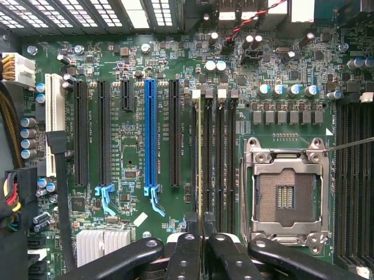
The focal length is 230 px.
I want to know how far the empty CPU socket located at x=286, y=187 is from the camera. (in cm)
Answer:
19.7 centimetres
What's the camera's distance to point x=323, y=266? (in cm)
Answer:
8.5 centimetres
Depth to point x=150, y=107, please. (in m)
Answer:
0.194 metres
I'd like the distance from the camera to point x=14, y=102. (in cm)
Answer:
19.1 centimetres
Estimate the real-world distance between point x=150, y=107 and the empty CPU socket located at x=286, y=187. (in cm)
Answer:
13.5 centimetres
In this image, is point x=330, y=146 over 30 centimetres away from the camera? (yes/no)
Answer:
no
